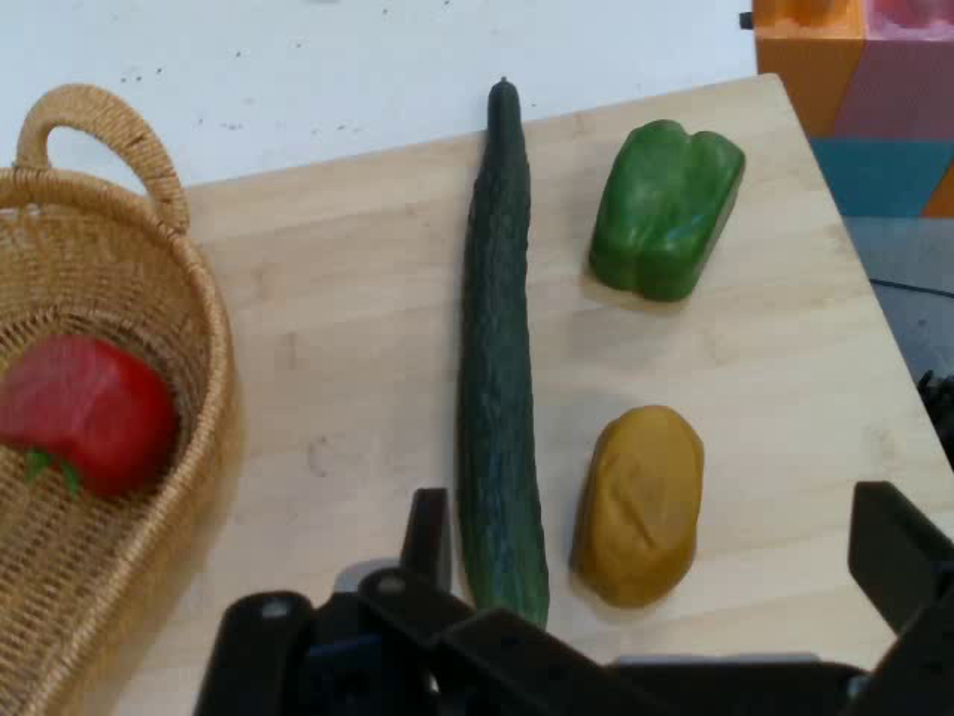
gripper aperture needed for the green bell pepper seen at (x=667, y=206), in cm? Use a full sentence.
To grasp the green bell pepper seen at (x=667, y=206), the gripper must open about 6.3 cm.

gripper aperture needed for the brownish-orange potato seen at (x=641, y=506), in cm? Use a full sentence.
To grasp the brownish-orange potato seen at (x=641, y=506), the gripper must open about 5.2 cm.

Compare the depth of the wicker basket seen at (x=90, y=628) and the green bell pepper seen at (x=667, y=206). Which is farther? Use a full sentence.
From the camera's viewpoint, the farther of the wicker basket seen at (x=90, y=628) and the green bell pepper seen at (x=667, y=206) is the green bell pepper.

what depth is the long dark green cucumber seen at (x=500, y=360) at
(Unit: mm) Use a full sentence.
The long dark green cucumber seen at (x=500, y=360) has a depth from the camera of 450 mm.

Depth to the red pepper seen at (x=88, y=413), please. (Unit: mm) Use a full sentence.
Seen from the camera, the red pepper seen at (x=88, y=413) lies at a depth of 415 mm.

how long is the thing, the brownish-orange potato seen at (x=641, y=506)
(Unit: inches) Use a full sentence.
The span of the brownish-orange potato seen at (x=641, y=506) along its longest direction is 3.6 in.

